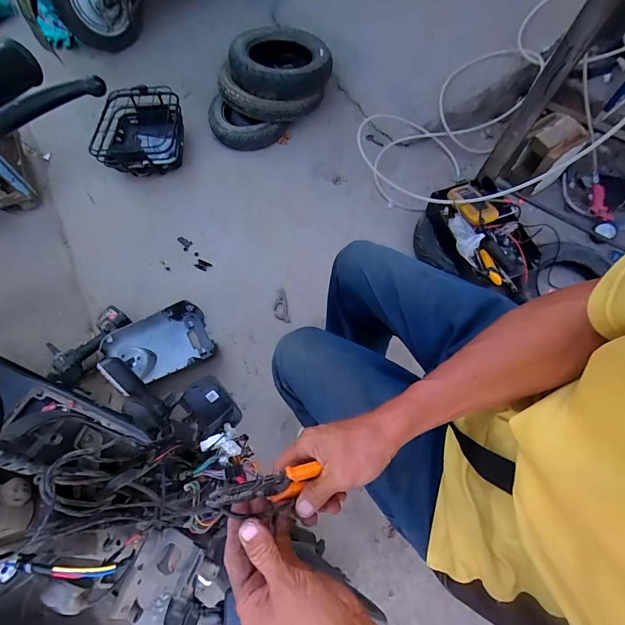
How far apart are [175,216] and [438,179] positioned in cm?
97.4

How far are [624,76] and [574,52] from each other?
69.5 centimetres

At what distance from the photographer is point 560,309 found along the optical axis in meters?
0.354

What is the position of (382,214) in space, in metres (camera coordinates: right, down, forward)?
(0.260, -0.364, 1.317)

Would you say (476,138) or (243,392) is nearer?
(243,392)

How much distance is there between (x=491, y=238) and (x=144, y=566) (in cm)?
108.3

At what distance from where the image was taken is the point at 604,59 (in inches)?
47.47

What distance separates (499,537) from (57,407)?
0.866 metres

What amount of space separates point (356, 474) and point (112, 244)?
1.192 meters

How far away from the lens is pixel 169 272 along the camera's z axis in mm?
1195

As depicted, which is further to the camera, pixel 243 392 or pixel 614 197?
pixel 614 197

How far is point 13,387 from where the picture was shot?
791 mm

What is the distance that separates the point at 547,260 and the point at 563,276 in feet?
0.254

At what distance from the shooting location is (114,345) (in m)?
1.011

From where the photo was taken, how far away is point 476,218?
101.3 cm

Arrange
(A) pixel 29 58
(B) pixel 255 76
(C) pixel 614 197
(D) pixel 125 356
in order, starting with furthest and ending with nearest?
(C) pixel 614 197, (B) pixel 255 76, (D) pixel 125 356, (A) pixel 29 58

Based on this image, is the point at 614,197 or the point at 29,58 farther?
the point at 614,197

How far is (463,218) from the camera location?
40.71 inches

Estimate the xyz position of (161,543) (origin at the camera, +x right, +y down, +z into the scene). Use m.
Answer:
(-0.188, 0.286, 0.449)

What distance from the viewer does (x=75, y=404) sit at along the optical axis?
787mm

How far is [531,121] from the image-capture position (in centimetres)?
101.1

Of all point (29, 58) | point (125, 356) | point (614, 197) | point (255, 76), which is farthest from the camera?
point (614, 197)

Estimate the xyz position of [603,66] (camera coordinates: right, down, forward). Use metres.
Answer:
(1.004, -0.852, 1.228)
